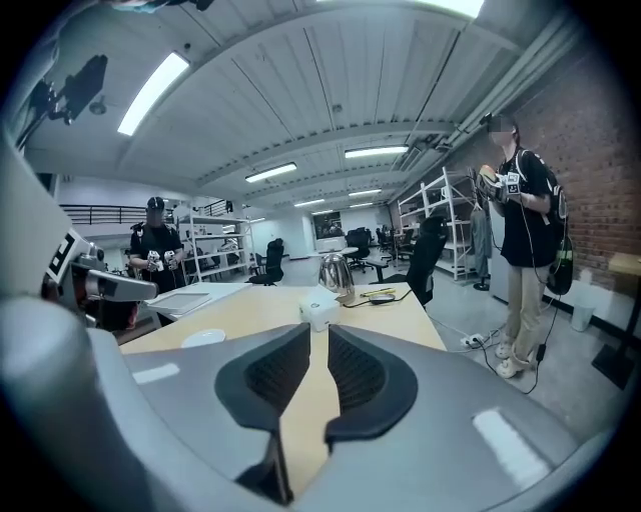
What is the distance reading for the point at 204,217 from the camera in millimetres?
2752

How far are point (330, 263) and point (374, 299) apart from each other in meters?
0.227

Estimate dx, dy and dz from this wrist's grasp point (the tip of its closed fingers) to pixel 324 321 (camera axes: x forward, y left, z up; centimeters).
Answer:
(32.9, -1.7, -16.7)

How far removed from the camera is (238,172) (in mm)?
3129

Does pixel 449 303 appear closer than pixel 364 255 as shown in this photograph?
Yes

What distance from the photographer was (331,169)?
387.0 cm

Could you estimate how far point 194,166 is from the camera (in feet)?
7.664

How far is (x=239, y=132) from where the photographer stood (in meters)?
1.869

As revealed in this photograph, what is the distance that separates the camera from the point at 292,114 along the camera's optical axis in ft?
5.720

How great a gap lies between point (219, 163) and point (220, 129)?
1061 mm

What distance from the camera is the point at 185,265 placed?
2.645 metres

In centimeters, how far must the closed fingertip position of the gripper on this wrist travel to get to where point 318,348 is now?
32.4

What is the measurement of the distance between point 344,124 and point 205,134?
7.272 ft

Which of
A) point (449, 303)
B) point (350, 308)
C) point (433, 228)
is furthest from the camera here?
point (449, 303)

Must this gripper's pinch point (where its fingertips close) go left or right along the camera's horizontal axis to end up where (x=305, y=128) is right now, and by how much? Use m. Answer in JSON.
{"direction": "left", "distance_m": 0.237}

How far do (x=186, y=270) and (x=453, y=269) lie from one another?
5.291 m

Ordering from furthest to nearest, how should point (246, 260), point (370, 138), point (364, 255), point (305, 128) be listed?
1. point (246, 260)
2. point (364, 255)
3. point (370, 138)
4. point (305, 128)

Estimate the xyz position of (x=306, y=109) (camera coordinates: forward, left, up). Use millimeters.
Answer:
(1683, 194, 1984)

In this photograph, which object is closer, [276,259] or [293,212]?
[276,259]

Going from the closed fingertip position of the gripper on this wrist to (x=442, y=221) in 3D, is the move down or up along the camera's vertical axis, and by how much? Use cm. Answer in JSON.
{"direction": "up", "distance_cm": 27.5}

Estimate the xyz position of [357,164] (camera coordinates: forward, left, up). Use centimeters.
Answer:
(368.0, -96.9, 227.7)

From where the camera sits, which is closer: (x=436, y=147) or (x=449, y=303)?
(x=449, y=303)

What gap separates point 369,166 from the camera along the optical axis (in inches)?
150.93

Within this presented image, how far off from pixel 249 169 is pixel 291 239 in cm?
272.8

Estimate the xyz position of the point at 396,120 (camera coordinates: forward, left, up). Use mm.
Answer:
(1953, -1283, 2203)

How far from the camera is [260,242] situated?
5.706 meters

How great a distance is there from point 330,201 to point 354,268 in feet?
8.024
